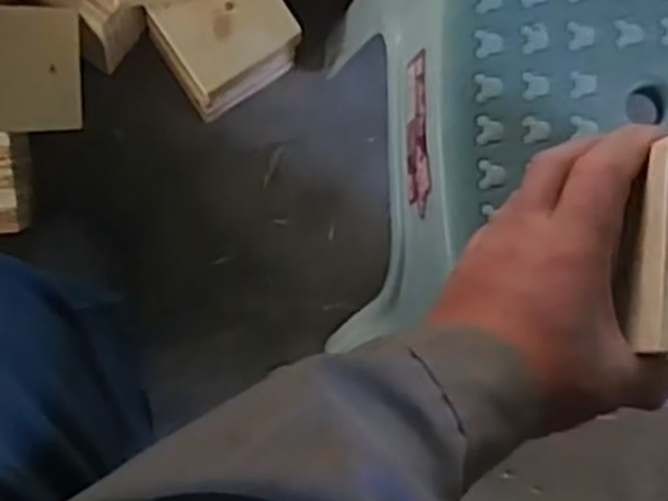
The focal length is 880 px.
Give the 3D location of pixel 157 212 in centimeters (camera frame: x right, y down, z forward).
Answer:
(-16.2, -3.5, 80.0)

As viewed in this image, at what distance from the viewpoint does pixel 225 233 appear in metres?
0.81

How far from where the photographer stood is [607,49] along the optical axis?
1.716ft

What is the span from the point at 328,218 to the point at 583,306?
1.381 ft

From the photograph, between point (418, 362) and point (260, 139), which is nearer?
point (418, 362)

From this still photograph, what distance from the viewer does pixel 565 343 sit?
400 millimetres

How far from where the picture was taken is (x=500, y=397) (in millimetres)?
377

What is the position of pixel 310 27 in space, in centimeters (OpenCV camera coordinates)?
(-2.5, -19.4, 81.1)

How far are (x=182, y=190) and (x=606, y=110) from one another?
40.7cm

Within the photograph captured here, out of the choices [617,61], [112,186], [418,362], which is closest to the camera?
[418,362]

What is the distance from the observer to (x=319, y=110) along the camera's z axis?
0.82m

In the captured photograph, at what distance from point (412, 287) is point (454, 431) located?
207 millimetres

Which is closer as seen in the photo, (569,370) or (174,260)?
(569,370)

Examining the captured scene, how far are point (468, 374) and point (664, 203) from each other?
4.69 inches

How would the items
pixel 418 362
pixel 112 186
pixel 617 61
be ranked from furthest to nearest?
pixel 112 186 > pixel 617 61 > pixel 418 362

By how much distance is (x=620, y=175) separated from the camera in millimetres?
422

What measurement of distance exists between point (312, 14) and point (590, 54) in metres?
0.34

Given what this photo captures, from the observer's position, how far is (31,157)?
77.0 cm

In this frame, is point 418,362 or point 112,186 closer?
point 418,362

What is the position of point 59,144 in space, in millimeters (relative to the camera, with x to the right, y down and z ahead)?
(-247, -95, 779)

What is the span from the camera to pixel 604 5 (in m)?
0.53

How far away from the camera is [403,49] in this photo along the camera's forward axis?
1.904 ft

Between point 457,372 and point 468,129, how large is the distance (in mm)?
180
